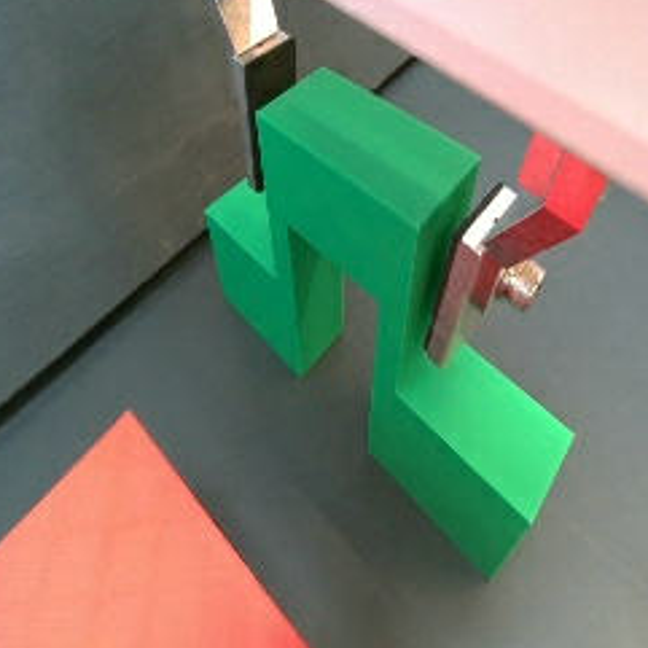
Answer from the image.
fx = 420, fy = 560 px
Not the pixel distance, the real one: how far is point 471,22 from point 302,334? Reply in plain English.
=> Roughly 13.1 centimeters in a straight line.
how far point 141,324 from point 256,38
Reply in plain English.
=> Best guess: 12.7 centimeters.
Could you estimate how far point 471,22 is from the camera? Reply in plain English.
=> Around 6.6 centimeters.
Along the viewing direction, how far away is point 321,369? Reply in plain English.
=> 20.4 centimeters from the camera.
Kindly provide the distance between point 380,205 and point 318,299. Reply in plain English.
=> Just about 8.0 centimeters.
